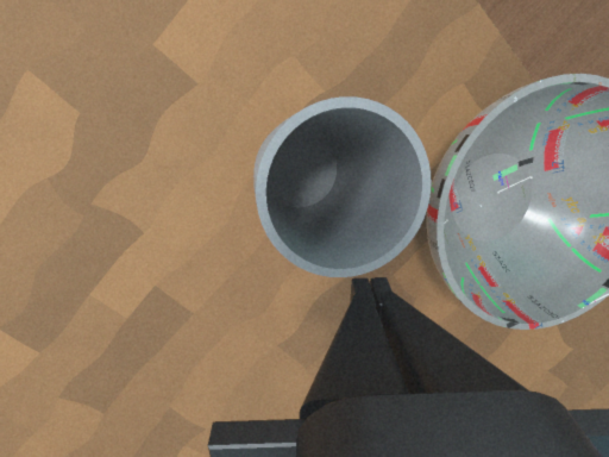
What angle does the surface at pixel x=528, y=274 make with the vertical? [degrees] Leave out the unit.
42
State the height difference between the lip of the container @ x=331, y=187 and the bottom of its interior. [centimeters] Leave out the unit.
13
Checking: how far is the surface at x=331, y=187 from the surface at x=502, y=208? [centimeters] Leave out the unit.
15
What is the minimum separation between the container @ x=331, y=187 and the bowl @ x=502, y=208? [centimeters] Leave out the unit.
4
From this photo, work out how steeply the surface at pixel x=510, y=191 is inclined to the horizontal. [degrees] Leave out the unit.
0
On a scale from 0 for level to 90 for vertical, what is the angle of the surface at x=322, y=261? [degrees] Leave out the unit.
89
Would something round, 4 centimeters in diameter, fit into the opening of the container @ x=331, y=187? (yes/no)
Yes.
